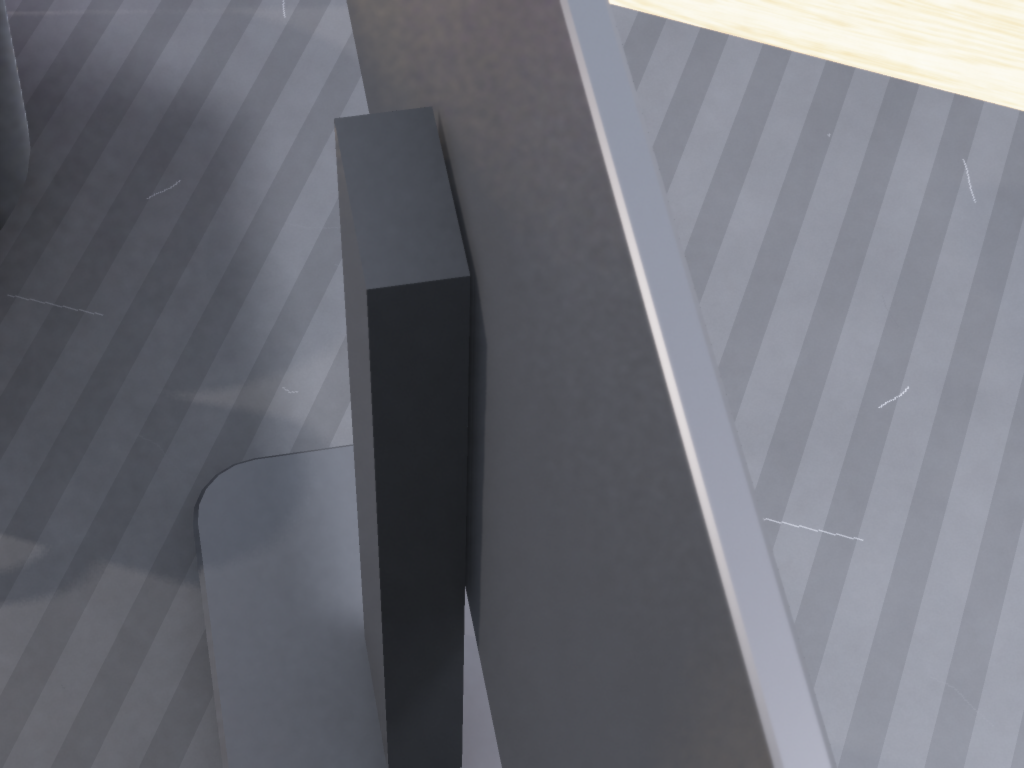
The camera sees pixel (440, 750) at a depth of 73 cm.
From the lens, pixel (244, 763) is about 75 cm away.
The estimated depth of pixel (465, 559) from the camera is 64 cm.
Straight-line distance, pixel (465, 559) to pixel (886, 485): 25 cm.
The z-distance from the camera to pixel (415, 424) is 57 cm.
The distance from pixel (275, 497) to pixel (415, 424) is 24 cm.
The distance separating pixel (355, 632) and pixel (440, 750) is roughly 6 cm.
